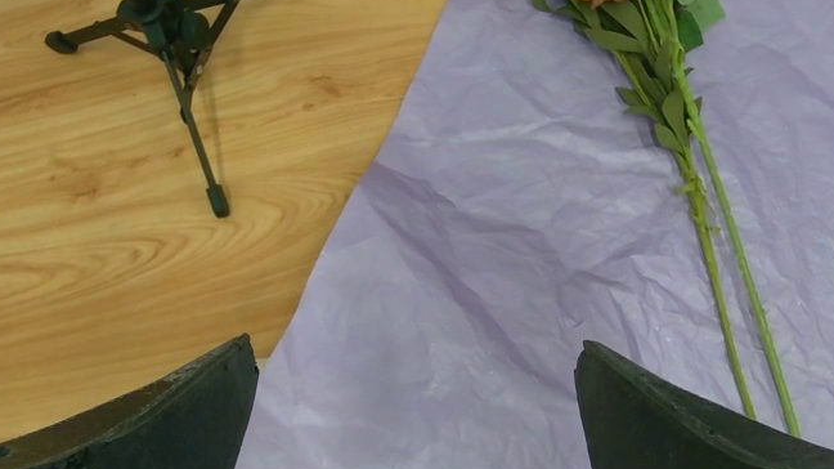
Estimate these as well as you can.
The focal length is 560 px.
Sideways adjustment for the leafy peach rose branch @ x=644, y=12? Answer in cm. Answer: right 14.5
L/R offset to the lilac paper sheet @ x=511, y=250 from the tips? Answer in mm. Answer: right 59
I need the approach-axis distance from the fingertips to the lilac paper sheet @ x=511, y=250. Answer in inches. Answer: 6.3
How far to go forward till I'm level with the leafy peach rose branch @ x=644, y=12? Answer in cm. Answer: 28.2
